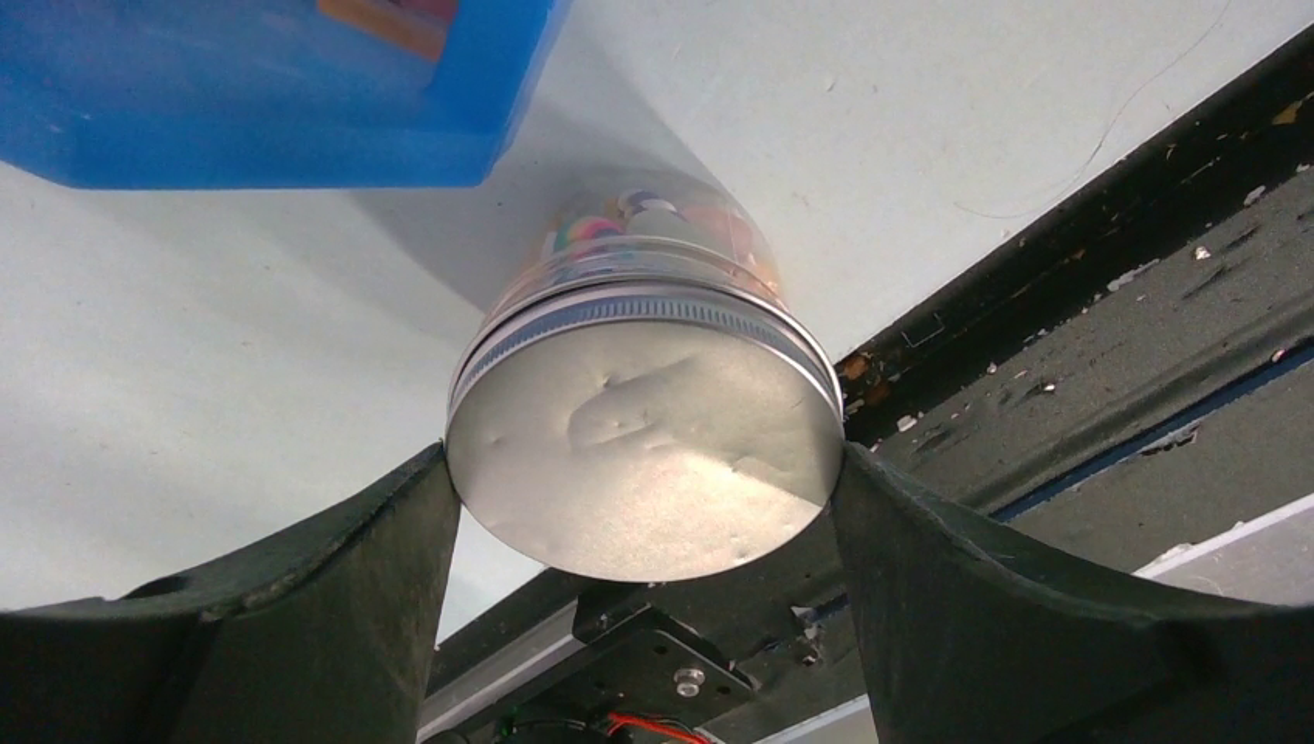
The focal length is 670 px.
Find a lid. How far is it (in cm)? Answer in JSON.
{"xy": [645, 433], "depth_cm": 12.9}
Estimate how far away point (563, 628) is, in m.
0.306
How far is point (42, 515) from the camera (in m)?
0.279
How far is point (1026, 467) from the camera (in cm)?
23.3
